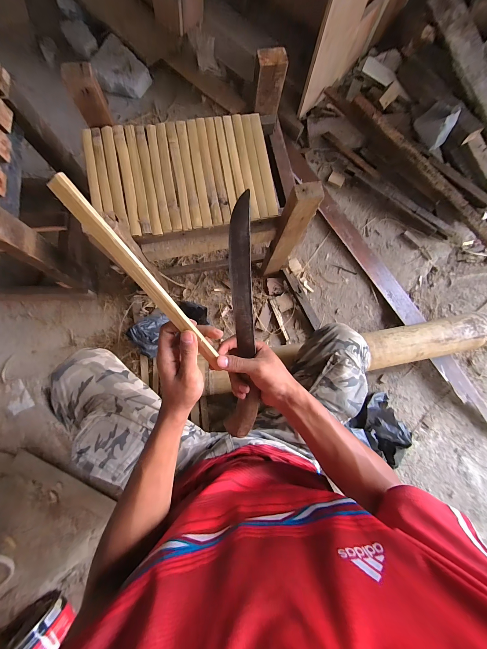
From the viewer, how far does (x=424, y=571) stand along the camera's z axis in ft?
0.691

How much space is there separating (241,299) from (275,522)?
0.284 m

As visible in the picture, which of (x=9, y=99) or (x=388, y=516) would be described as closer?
(x=388, y=516)

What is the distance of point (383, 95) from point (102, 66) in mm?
1104

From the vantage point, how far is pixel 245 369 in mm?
336

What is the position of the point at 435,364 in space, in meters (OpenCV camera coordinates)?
(0.687, 0.144, 0.865)

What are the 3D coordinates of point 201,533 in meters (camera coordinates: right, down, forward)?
(-0.049, 0.244, 0.282)

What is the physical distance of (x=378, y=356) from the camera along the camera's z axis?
28.74 inches

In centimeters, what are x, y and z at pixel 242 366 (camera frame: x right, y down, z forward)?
(-0.1, 5.8, 33.6)

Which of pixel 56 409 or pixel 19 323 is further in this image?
pixel 19 323

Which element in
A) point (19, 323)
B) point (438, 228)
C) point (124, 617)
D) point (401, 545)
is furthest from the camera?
point (438, 228)

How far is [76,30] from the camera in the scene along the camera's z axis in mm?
939

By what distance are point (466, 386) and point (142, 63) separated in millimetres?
1726

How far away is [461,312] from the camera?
92.4cm

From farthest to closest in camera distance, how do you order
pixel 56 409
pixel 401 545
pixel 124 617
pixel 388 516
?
pixel 56 409, pixel 388 516, pixel 401 545, pixel 124 617

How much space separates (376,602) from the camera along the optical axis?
0.189 meters

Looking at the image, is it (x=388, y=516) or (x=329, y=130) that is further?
(x=329, y=130)

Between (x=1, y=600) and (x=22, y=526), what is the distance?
0.547 feet

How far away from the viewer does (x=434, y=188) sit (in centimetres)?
88.9

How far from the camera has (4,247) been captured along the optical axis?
509 millimetres

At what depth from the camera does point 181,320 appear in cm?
30.0

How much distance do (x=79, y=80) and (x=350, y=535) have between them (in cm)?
86.7

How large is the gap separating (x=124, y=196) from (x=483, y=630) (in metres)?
0.770
